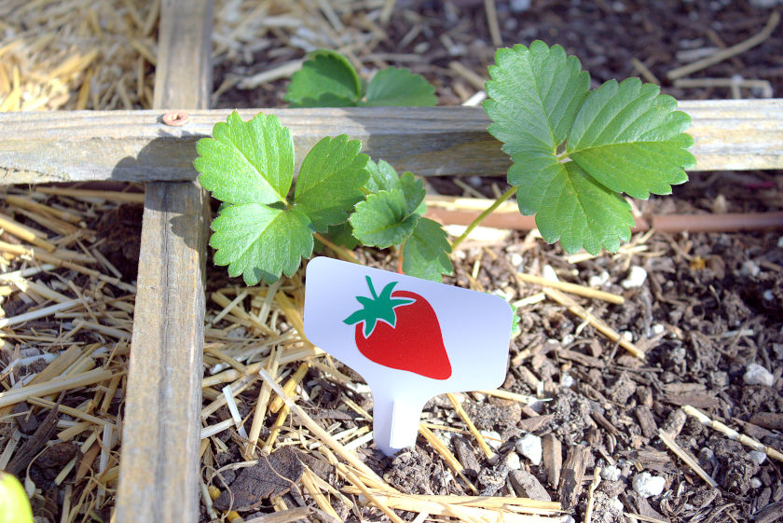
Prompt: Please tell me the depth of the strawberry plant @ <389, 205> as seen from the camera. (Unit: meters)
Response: 0.34 m

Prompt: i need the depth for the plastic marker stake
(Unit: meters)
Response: 0.33 m

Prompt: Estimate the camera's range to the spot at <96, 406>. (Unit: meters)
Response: 0.35 m

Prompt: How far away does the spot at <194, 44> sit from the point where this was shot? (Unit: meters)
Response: 0.44 m

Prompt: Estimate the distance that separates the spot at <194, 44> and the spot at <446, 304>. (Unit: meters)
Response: 0.19 m

